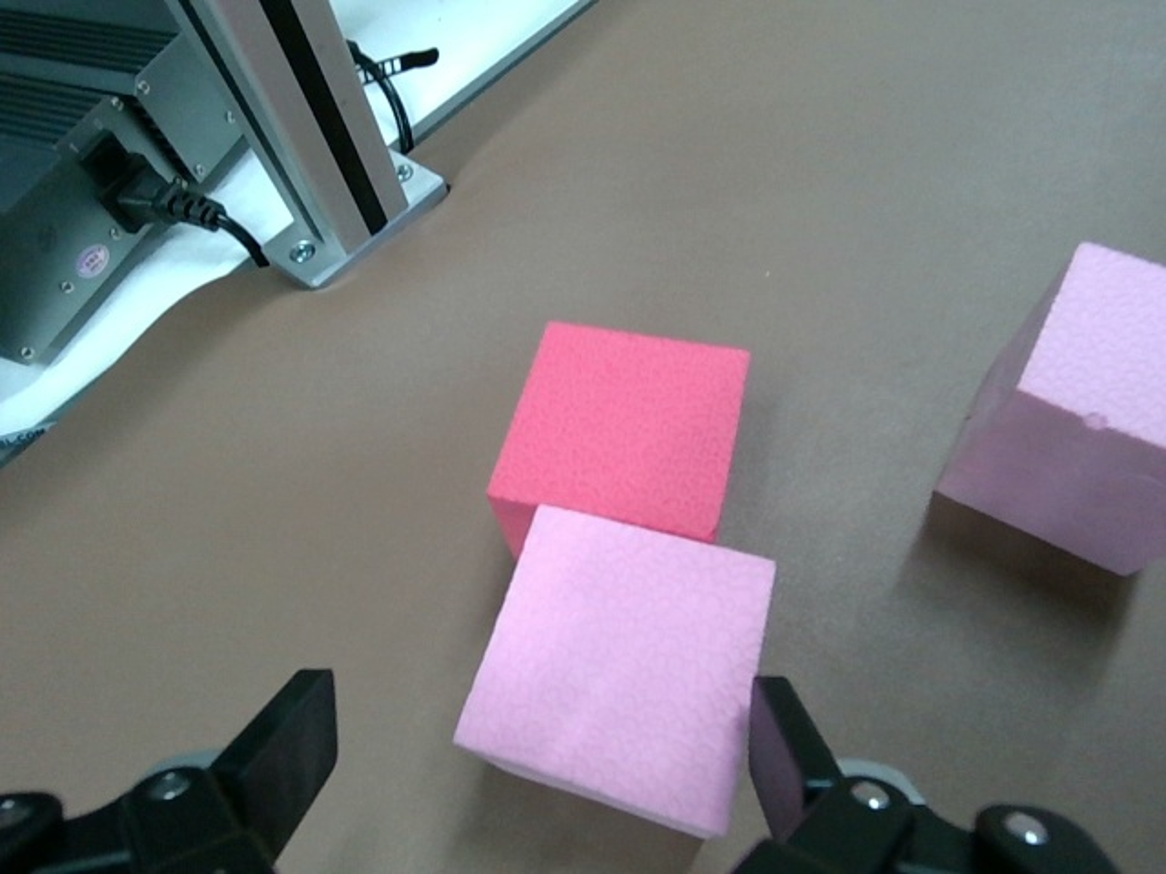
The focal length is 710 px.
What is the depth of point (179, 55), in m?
0.33
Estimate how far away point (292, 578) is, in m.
0.24
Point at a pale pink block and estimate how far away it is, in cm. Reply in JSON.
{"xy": [620, 692], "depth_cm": 15.6}
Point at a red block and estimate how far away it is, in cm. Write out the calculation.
Pixel: (631, 426)
Edges: (506, 435), (729, 468)
Span in the image = √((729 - 506)² + (468 - 435)²) = 225 px
True span ≈ 6.1 cm
Distance = focal length × true span / span in the image = 710 × 6.1 / 225 = 19.2 cm
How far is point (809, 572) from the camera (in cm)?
22.6
